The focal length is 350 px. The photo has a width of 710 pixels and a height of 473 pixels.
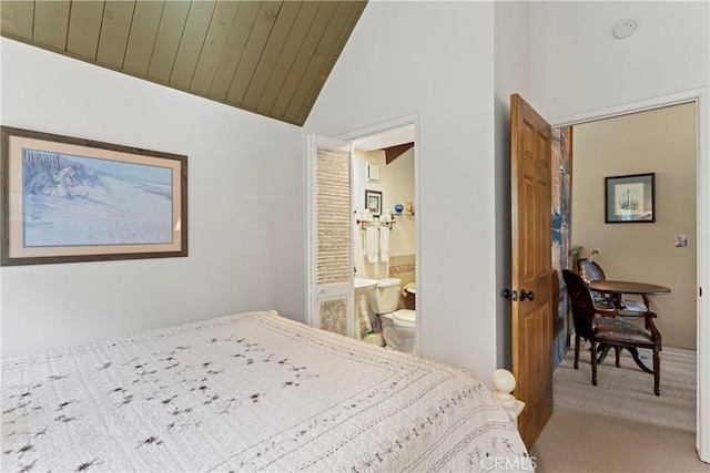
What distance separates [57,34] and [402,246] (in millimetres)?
3366

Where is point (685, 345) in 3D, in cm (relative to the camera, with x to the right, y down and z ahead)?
(356, 117, 373)

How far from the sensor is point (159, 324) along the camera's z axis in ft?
7.02

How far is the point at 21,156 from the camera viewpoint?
1.69 meters

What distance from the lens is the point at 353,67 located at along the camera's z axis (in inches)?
106

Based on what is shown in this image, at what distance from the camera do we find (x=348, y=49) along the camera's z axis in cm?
273

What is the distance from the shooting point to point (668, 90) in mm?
1942

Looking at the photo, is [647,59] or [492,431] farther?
[647,59]

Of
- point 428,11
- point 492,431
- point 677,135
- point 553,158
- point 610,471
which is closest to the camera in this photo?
point 492,431

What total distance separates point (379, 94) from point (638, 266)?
3.80m

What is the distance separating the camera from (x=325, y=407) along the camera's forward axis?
1084 mm

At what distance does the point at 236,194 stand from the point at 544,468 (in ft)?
8.40

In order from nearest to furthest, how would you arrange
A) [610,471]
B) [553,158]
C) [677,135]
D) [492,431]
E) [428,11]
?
[492,431]
[610,471]
[428,11]
[553,158]
[677,135]

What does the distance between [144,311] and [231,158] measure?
1.17 m

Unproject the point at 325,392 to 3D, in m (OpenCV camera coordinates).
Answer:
(-0.10, 0.54, 1.18)

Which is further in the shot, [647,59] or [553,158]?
[553,158]

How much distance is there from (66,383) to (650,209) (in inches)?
209

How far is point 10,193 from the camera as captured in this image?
1.66 m

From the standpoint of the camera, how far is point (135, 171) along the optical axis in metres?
2.04

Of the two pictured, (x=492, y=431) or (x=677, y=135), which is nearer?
(x=492, y=431)

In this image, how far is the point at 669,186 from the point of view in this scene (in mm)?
3879

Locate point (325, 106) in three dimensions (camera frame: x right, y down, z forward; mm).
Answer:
(-245, -1082, 2883)

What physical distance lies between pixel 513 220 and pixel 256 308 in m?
1.89
